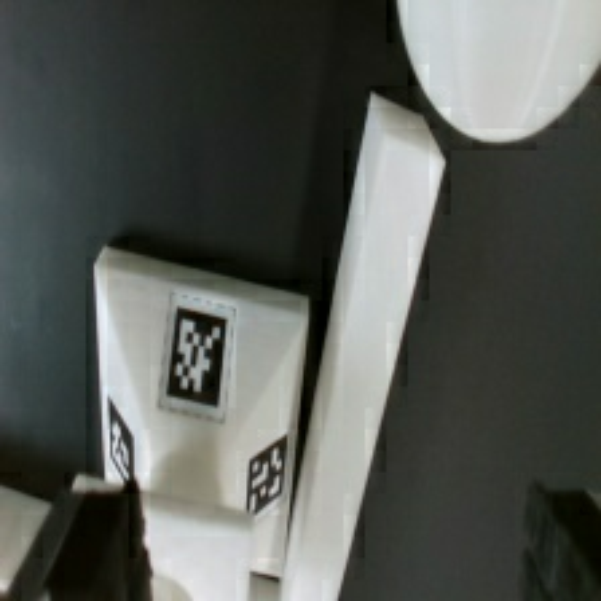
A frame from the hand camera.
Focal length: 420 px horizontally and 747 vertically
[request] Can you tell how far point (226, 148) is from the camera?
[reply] 16.5 centimeters
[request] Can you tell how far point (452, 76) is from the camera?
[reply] 11.2 centimeters
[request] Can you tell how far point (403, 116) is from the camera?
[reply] 14.3 centimeters
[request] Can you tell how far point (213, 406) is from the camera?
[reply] 16.9 centimeters
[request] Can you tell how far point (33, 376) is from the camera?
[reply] 19.3 centimeters
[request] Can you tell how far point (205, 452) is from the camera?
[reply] 16.7 centimeters
